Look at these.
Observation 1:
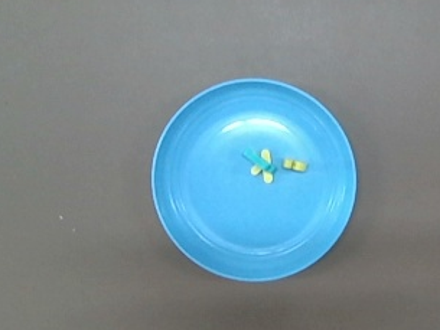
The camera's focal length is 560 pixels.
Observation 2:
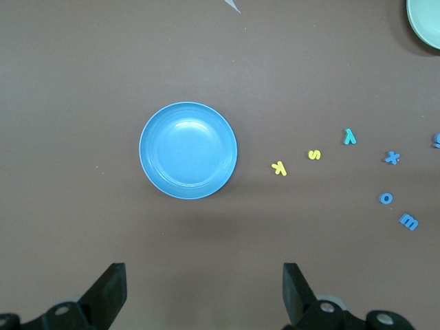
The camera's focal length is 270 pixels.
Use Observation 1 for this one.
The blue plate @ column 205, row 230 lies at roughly 561 millimetres from the camera.
